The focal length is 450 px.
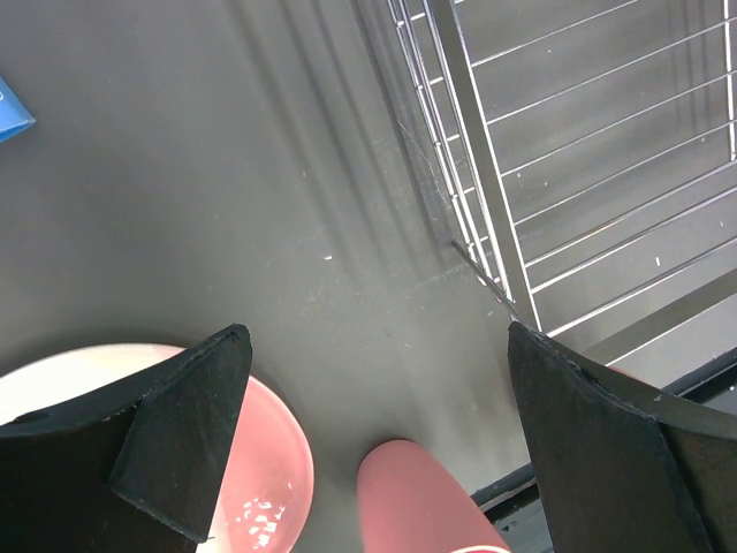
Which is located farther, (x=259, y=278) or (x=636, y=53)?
(x=636, y=53)

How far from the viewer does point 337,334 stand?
279 millimetres

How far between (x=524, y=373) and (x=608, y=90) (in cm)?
23.5

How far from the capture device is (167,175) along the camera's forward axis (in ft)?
0.743

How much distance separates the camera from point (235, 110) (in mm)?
226

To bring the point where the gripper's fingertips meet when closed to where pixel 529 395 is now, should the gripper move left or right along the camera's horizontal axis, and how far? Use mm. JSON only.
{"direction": "right", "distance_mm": 43}

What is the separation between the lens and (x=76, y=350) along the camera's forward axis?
23.1 cm

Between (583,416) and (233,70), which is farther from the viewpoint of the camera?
(233,70)

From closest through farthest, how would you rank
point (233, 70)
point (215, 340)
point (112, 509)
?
point (112, 509) → point (215, 340) → point (233, 70)

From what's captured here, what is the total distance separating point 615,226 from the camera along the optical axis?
315mm

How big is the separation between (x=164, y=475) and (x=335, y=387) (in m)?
0.202

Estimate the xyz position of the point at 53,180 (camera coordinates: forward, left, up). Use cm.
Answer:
(21.3, 15.4, 4.6)

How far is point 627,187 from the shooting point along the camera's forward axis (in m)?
0.308

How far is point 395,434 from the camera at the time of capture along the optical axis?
31.4 centimetres

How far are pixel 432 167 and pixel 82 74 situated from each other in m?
0.181

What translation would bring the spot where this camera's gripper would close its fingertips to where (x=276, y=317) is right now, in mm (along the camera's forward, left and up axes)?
(116, 58, -4)

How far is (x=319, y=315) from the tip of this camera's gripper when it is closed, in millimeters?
127

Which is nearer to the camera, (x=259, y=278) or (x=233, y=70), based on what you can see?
(x=233, y=70)

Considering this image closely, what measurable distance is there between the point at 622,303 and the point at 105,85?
1.167 feet

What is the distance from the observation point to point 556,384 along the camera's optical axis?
107 millimetres

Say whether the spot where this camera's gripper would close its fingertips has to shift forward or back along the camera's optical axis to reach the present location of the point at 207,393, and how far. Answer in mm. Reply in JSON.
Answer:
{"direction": "back", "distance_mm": 36}

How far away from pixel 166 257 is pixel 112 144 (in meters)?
0.060

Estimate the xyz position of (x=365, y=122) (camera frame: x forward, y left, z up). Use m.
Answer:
(0.246, 0.005, 0.085)

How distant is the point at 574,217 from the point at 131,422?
0.963 ft

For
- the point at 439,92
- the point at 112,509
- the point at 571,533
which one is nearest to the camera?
the point at 112,509

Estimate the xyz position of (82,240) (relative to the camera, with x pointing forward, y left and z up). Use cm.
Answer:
(22.4, 14.7, 1.9)

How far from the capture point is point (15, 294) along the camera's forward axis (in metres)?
0.223
